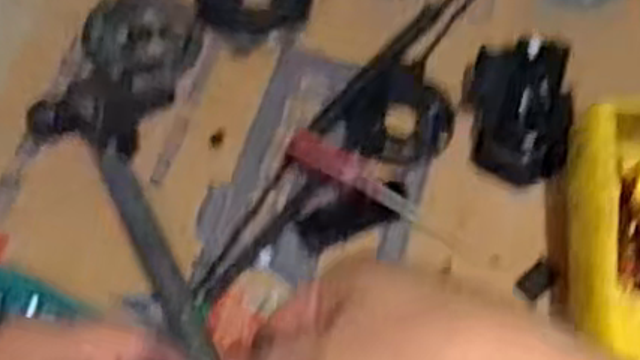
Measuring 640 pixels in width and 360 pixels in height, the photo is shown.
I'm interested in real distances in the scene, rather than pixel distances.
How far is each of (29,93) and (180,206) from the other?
0.649 feet

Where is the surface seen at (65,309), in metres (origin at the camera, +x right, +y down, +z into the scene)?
(-0.201, 0.103, 0.820)

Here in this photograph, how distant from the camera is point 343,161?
0.86 m

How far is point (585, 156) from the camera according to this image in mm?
768

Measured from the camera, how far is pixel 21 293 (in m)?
0.82

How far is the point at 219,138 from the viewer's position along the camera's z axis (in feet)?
2.97

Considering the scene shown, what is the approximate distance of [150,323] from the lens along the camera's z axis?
0.83 meters

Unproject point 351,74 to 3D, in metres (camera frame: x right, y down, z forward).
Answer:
(0.030, -0.098, 0.941)

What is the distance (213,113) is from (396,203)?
0.19 metres

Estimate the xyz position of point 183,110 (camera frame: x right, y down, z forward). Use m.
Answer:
(-0.120, -0.062, 0.915)

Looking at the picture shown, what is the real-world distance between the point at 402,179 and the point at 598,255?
200 millimetres

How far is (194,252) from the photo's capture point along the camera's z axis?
839 mm

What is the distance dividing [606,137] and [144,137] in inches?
15.53

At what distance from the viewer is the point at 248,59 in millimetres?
945

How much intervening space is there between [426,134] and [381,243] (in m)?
0.12

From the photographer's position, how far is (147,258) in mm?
837

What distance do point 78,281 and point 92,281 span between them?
1.1cm

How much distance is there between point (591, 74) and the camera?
0.90 metres
